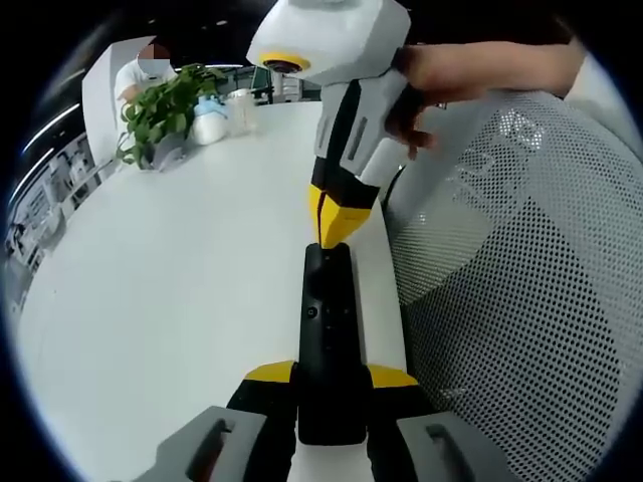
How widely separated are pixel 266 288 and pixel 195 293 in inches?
2.70

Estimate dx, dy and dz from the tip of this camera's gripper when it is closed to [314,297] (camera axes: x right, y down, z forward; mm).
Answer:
(-10, -22, 24)

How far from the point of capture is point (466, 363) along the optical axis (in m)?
0.108

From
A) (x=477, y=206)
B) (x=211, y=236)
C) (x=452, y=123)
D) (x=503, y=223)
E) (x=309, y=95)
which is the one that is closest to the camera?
(x=503, y=223)

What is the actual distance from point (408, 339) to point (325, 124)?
17.3 centimetres

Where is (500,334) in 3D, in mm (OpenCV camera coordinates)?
(101, 47, 91)

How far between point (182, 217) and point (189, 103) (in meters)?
0.444

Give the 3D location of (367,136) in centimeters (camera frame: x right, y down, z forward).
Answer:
(1.9, -6.4, 9.8)

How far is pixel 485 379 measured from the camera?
8.8cm

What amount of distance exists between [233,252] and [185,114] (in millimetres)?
502

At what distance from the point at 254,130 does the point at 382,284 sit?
0.628 metres

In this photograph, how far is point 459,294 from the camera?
129 mm

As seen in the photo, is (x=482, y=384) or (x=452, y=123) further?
(x=452, y=123)

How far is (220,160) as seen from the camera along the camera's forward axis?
371mm

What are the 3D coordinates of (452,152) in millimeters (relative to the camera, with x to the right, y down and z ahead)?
(111, -96, 154)

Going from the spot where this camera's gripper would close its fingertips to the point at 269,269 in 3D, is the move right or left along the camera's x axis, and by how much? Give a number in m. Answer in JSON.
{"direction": "left", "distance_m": 0.052}

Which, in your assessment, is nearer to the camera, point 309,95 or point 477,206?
point 477,206

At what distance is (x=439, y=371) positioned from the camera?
0.394 feet

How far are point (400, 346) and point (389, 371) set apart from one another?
45mm

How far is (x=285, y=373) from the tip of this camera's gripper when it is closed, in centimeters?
3.9

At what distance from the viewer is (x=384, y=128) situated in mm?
89

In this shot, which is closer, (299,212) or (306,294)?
(306,294)

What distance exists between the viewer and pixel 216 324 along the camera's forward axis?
0.140 m

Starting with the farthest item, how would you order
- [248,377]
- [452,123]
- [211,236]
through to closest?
[211,236] → [452,123] → [248,377]

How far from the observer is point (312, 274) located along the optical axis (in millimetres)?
161

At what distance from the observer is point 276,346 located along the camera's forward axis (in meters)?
0.133

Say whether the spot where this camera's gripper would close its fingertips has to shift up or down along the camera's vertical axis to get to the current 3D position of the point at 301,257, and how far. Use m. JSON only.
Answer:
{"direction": "up", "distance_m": 0.050}
